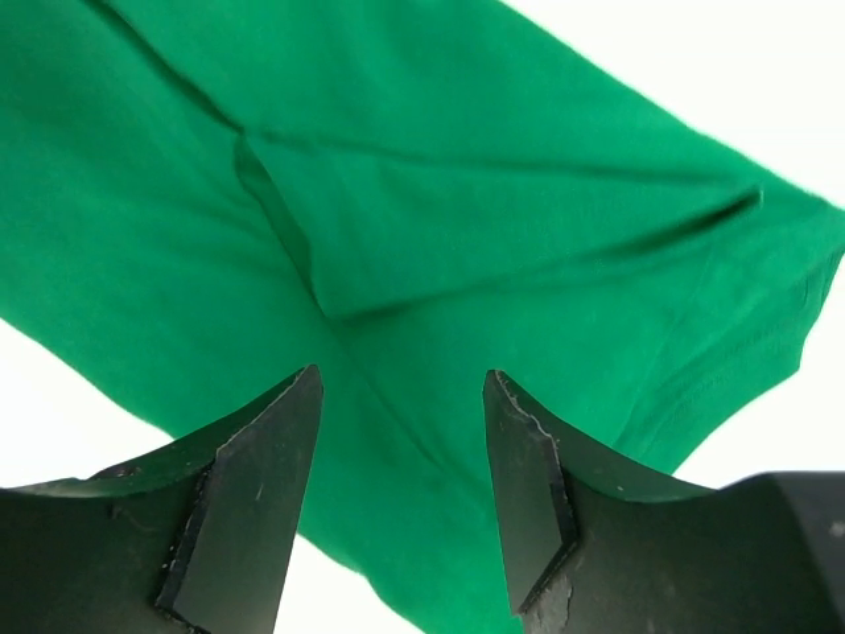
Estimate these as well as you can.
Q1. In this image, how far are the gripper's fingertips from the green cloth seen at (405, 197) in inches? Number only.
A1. 3

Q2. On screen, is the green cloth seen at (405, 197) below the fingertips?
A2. no

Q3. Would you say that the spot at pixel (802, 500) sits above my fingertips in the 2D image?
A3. no

